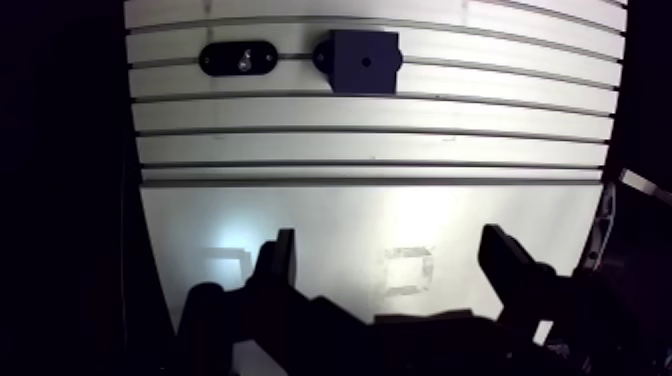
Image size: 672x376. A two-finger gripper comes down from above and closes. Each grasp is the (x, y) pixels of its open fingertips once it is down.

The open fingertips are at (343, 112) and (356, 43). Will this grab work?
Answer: No

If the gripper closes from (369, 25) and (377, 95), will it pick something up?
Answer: Yes

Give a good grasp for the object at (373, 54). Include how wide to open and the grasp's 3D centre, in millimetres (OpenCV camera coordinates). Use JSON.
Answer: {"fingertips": [[357, 95], [362, 25]], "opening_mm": 89, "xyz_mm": [47, -161, 449]}

